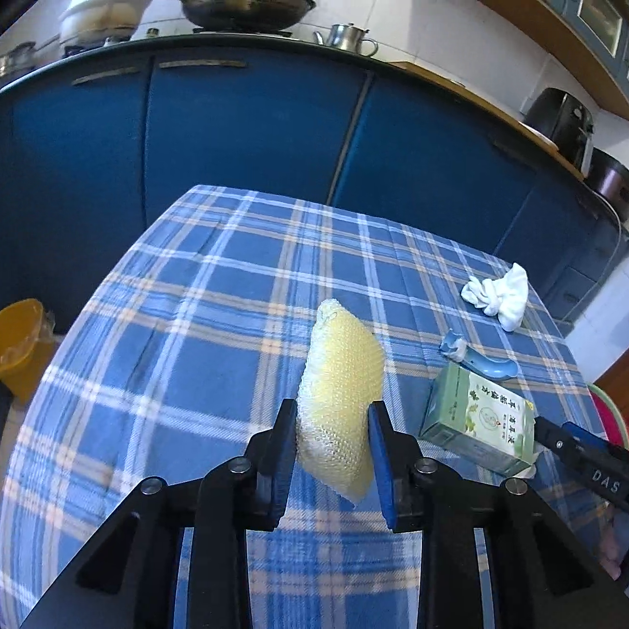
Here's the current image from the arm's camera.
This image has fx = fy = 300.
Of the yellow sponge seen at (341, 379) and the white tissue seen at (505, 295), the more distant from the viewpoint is the white tissue.
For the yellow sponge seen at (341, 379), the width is three centimetres.
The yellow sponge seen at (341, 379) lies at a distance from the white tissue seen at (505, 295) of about twenty-six centimetres.
